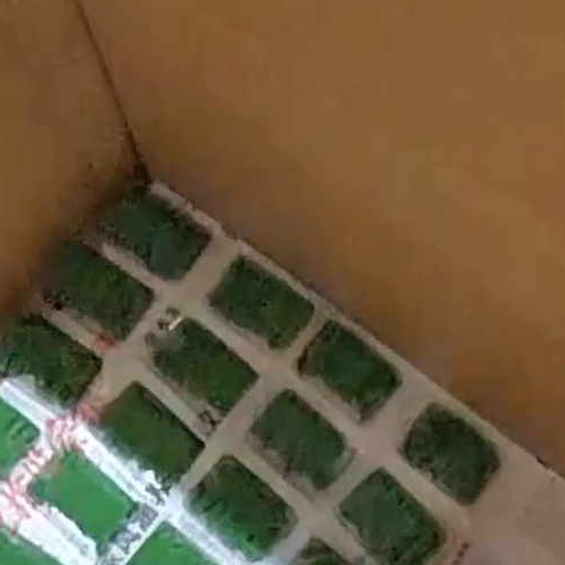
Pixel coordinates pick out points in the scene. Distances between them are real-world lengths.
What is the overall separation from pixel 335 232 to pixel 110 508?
0.262 m

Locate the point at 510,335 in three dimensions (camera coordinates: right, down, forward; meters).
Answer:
(0.178, 0.042, 0.675)

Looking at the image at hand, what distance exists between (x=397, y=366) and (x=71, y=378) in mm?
218

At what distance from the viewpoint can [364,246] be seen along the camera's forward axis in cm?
66.4

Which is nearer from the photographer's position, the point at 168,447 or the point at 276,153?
the point at 168,447

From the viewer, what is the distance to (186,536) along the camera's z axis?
555mm

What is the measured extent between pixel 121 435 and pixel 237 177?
0.201 m

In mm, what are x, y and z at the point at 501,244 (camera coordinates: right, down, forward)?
(165, -29, 654)

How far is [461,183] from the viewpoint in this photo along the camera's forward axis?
2.087ft

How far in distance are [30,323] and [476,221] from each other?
0.332 metres

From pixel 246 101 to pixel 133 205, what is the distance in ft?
0.342

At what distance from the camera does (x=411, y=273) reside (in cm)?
67.3

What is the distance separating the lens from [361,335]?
1.912 feet

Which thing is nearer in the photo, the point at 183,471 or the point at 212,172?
the point at 183,471

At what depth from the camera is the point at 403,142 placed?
0.619 m

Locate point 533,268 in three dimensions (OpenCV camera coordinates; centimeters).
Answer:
(18.9, -1.1, 65.5)

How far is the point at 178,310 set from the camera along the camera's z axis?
1.898ft

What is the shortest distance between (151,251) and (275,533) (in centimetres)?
20.5

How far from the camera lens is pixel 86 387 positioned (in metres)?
0.567

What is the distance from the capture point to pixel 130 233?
58.0 centimetres
